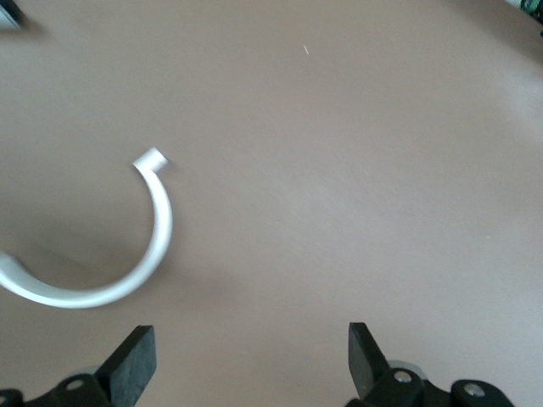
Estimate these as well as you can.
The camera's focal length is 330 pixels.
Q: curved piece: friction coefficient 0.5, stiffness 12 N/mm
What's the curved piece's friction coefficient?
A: 0.5
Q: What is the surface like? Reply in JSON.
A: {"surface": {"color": "beige-grey", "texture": "smooth", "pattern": "plain"}}
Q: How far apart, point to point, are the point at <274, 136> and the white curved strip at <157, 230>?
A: 15.7 cm.
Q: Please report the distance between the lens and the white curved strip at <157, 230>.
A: 32.5 cm.
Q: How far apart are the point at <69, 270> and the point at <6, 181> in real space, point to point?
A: 10.2 cm.
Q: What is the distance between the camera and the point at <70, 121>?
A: 31.6 cm.
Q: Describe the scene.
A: A white curved strip lies on a plain beige-grey surface at the left. Two black gripper fingers with visible screws reach in from the bottom edge. Small parts of other dark objects show at the top corners.
